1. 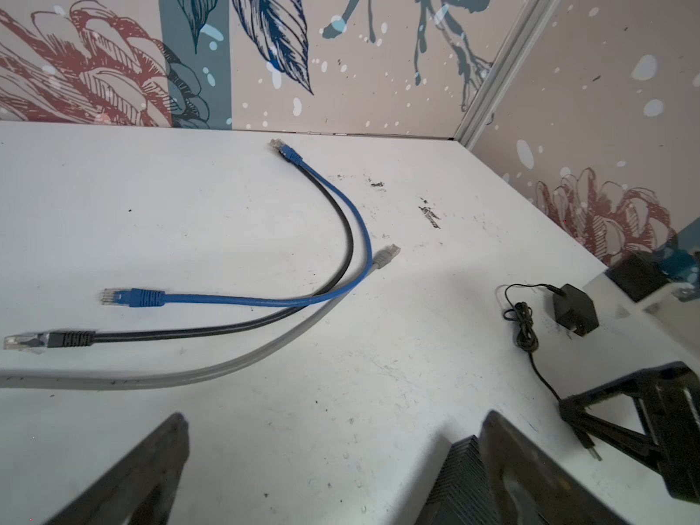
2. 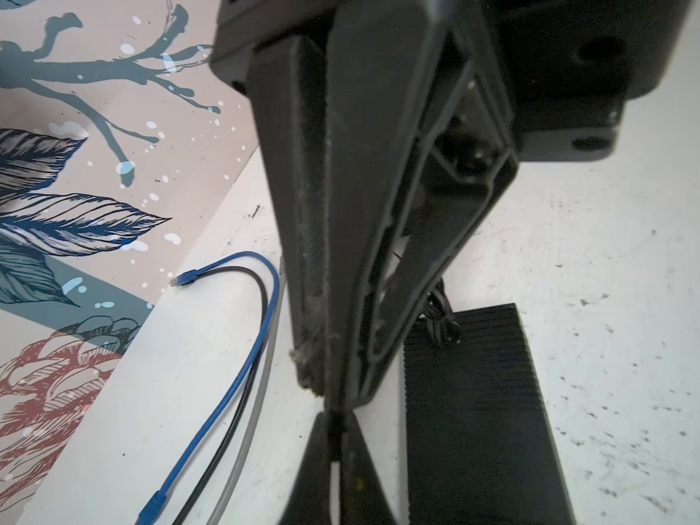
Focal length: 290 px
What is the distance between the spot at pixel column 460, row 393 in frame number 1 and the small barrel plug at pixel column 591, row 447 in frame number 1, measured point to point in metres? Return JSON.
{"result_m": 0.12}
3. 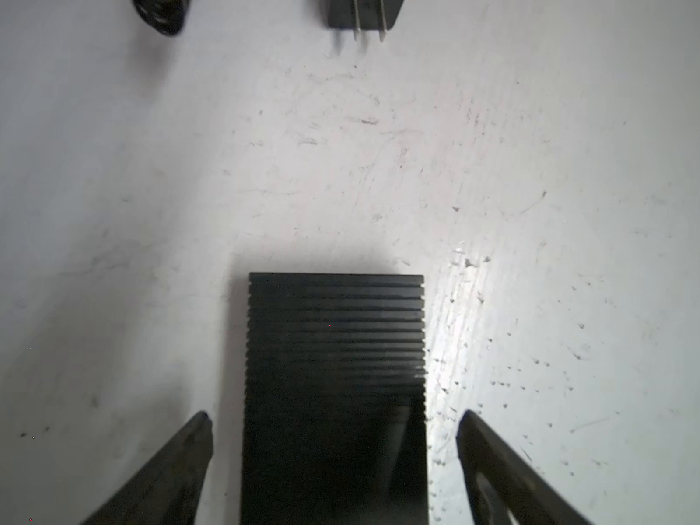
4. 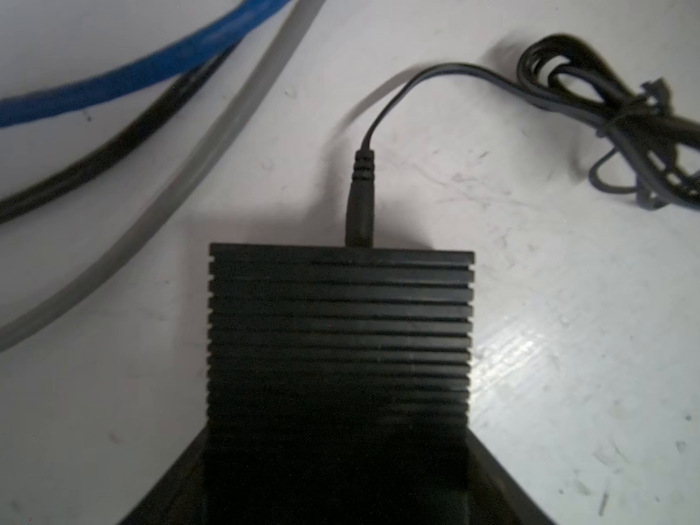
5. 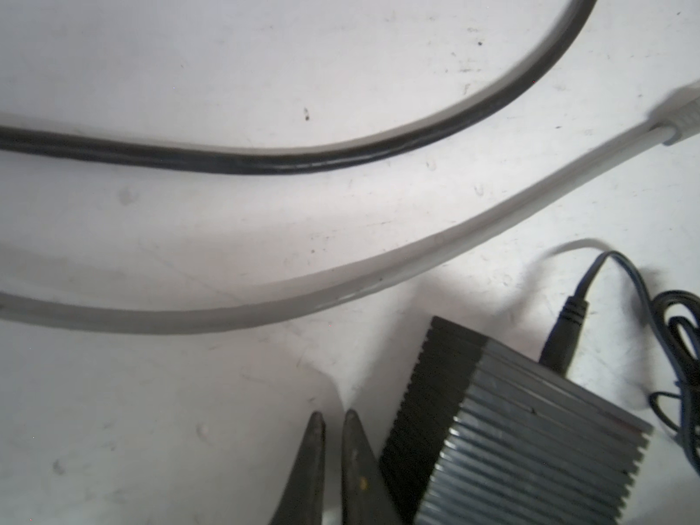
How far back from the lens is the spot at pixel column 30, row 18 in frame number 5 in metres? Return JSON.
{"result_m": 0.08}
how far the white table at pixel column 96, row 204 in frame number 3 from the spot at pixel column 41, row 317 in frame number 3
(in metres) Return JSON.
{"result_m": 0.05}
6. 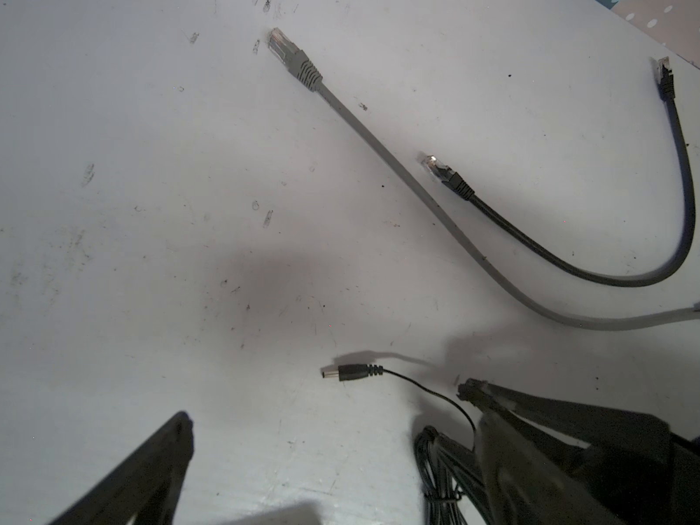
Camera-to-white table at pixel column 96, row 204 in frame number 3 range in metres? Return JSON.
{"result_m": 0.12}
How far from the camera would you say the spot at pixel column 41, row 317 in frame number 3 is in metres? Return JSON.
{"result_m": 0.12}
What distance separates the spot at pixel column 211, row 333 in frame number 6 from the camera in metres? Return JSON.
{"result_m": 0.16}
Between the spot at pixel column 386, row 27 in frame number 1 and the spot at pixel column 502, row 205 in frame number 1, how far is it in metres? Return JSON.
{"result_m": 0.36}
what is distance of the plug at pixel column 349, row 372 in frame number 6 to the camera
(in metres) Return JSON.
{"result_m": 0.17}
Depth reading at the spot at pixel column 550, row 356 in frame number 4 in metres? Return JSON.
{"result_m": 0.10}
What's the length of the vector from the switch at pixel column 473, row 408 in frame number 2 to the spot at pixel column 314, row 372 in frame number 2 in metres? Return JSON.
{"result_m": 0.11}
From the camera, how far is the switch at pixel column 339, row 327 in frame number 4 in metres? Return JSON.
{"result_m": 0.07}
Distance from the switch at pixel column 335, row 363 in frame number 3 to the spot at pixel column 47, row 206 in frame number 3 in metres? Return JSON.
{"result_m": 0.14}
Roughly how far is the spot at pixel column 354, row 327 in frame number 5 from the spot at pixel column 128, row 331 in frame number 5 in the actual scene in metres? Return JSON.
{"result_m": 0.07}
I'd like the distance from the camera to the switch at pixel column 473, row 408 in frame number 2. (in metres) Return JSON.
{"result_m": 0.15}
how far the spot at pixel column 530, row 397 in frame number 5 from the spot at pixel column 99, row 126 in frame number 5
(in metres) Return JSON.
{"result_m": 0.14}
